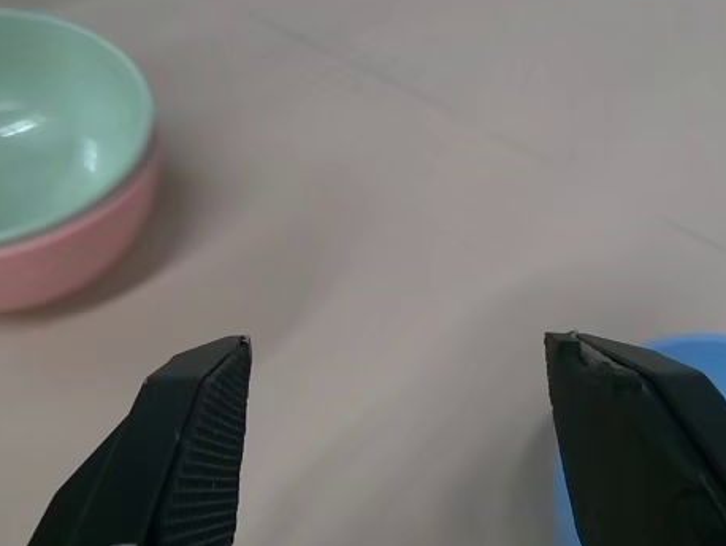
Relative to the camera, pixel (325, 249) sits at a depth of 29.8 centimetres.
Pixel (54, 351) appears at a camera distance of 24.2 centimetres.
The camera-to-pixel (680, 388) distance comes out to 7.4 centimetres.
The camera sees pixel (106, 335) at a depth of 25.0 centimetres.
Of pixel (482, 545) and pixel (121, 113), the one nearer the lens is pixel (482, 545).
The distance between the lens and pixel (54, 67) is 27.9 centimetres.
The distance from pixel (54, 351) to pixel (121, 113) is 10.8 centimetres.
